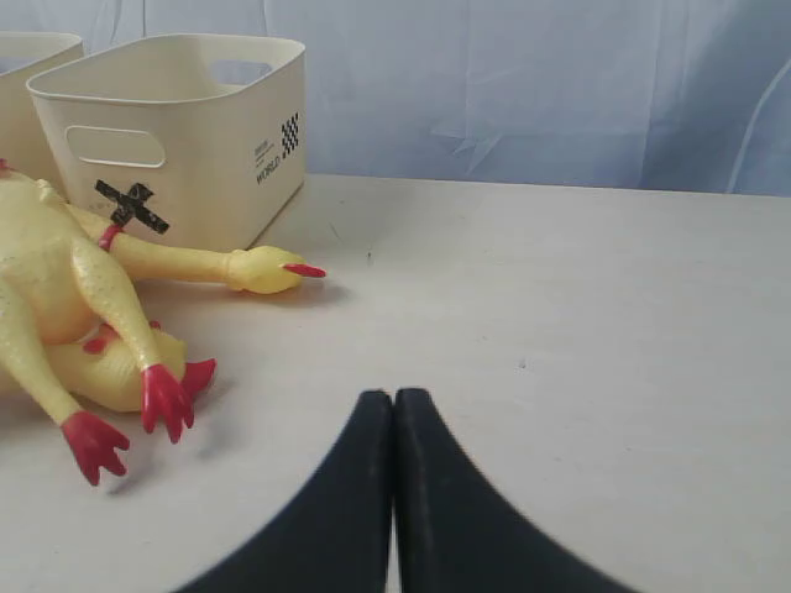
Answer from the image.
Moving straight along its axis, the tool tip reaches the level of the chicken after 9.6 inches.
Relative to the end effector, the chicken falls on the left.
